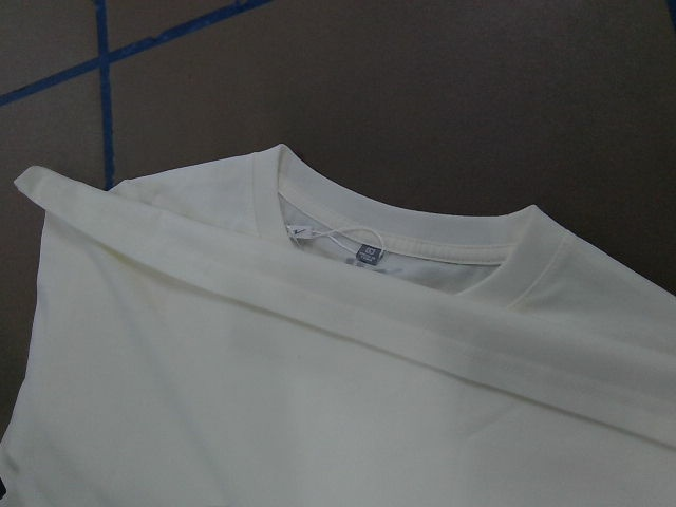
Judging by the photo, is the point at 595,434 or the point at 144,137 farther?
the point at 144,137

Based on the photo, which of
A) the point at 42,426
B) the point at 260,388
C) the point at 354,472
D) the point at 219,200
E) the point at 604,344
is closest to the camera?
the point at 604,344

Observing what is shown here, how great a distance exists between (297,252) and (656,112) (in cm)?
22.0

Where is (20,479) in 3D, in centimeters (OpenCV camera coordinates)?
(-24.7, 17.6, 37.6)

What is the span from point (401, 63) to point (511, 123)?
81 mm

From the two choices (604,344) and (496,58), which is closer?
(604,344)

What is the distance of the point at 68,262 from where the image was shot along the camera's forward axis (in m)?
0.38

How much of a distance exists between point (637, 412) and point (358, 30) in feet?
0.92

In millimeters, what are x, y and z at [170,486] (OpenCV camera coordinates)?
(-113, 158, 328)

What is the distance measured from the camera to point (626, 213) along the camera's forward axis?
0.26 m

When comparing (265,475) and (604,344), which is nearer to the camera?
(604,344)

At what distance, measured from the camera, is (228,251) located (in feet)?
1.08

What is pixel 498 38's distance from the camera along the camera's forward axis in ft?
0.98

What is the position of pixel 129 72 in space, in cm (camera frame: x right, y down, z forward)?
(-16.6, -14.2, 38.6)

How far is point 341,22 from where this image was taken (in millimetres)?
332

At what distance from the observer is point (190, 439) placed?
328 millimetres

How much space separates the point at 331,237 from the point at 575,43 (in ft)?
0.60

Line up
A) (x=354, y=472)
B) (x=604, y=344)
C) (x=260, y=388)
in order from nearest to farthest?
(x=604, y=344) < (x=354, y=472) < (x=260, y=388)

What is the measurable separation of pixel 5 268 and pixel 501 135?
403mm

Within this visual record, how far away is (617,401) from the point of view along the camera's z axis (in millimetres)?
250

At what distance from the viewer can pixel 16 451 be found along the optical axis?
0.38 metres

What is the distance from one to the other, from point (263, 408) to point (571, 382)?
18.3cm

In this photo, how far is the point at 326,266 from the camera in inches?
12.04
